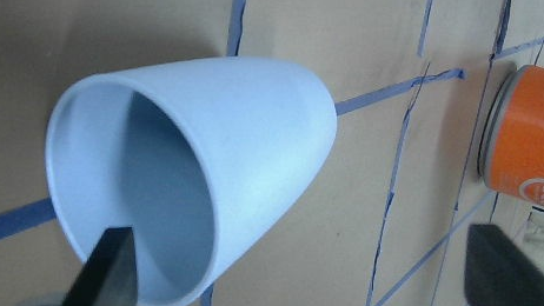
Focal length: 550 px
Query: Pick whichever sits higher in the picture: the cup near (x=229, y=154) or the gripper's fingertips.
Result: The cup near (x=229, y=154) is higher in the picture.
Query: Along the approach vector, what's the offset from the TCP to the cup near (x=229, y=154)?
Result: Looking down the gripper's axis, the fingertips are behind the cup near (x=229, y=154) by 1.0 centimeters.
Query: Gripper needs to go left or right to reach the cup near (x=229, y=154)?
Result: To reach the cup near (x=229, y=154), the hand has to go left.
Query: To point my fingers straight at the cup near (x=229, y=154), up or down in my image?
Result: To line up on the cup near (x=229, y=154), the camera view shows the gripper should go up.
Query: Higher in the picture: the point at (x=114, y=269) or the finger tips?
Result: In the picture, the finger tips appear higher than the point at (x=114, y=269).
